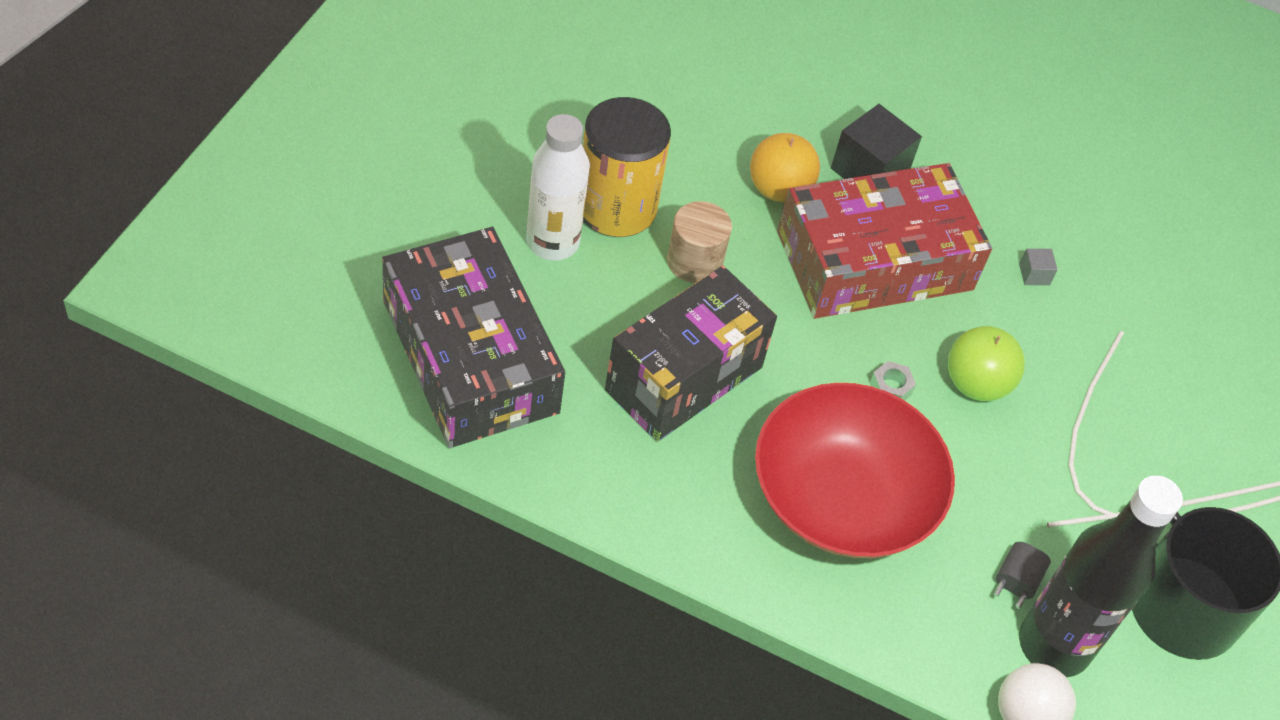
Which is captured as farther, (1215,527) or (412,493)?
(412,493)

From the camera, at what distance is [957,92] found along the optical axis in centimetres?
168.5

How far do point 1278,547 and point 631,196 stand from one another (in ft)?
2.02

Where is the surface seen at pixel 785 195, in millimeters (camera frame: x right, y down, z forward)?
(131, -148, 1549)

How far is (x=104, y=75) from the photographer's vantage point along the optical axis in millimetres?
2429

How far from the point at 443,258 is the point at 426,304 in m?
0.05

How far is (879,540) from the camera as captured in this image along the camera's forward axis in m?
1.38

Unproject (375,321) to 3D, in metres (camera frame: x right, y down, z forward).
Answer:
(-0.224, -0.033, 1.455)

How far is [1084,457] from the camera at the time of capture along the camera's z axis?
4.772 ft

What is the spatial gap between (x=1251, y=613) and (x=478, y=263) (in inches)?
26.21

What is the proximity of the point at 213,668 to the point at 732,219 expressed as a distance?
0.83 m

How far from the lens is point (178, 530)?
2.04 m

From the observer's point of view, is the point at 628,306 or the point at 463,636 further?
the point at 463,636

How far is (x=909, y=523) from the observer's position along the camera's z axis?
138.1 centimetres

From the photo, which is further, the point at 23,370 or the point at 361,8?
the point at 23,370

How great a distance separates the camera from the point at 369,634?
198.8cm

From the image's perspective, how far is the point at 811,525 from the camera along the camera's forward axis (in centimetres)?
138.1
